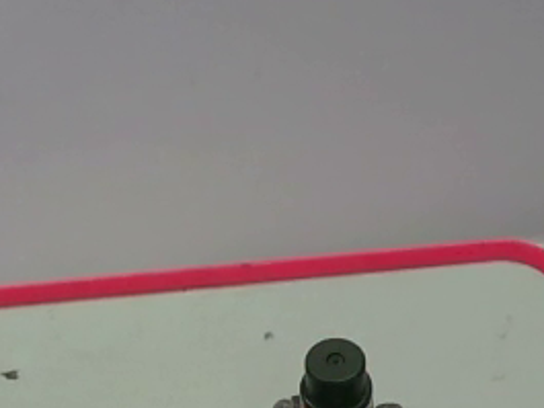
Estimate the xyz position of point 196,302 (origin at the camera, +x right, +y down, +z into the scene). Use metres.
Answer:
(-0.020, 0.027, 0.222)

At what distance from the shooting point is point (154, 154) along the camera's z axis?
61.3 cm

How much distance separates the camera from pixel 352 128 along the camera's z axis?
1.976ft

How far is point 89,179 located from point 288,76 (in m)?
0.17

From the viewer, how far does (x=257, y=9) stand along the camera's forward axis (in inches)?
22.20

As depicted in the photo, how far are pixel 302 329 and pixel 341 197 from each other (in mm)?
417

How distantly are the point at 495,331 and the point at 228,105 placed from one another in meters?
0.41

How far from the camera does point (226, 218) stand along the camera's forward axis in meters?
0.64

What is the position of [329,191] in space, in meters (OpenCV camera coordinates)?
(0.045, -0.008, 0.625)

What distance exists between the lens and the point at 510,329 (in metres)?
0.21

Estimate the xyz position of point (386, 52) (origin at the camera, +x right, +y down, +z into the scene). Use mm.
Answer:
(82, -105, 576)

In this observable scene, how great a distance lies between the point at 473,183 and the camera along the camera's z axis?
62.2 cm

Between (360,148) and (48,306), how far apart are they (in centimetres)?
40.8

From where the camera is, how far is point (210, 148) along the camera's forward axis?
24.02 inches

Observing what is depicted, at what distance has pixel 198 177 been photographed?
0.62 meters

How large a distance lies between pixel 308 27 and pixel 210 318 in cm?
38.2

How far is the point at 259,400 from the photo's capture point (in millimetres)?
212

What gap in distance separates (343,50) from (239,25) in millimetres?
73
